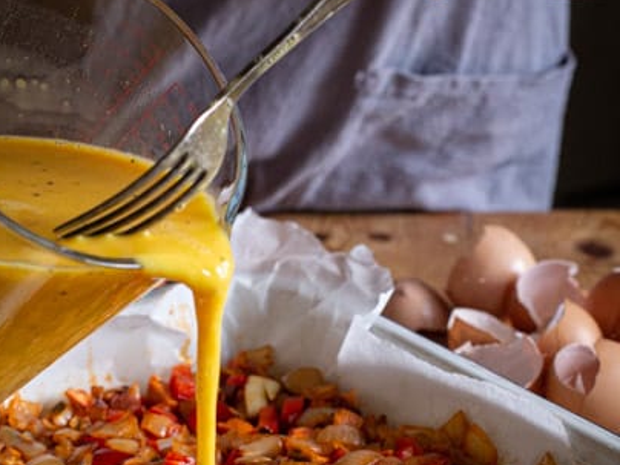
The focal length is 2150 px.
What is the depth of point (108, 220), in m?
0.75
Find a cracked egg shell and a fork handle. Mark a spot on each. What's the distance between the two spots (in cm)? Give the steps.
Cracked egg shell: pixel (488, 270), depth ≈ 105.0 cm
Fork handle: pixel (315, 14), depth ≈ 77.0 cm
Gap in the image plane ≈ 12.5 cm
Depth gap = 105.0 - 77.0 = 28.0 cm
Straight-line distance = √(gap in the image plane² + depth gap²) = √(12.5² + 28.0²) = 30.7 cm
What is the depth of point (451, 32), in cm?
121.9
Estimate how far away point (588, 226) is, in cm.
119.4
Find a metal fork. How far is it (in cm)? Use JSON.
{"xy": [215, 118], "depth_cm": 77.5}
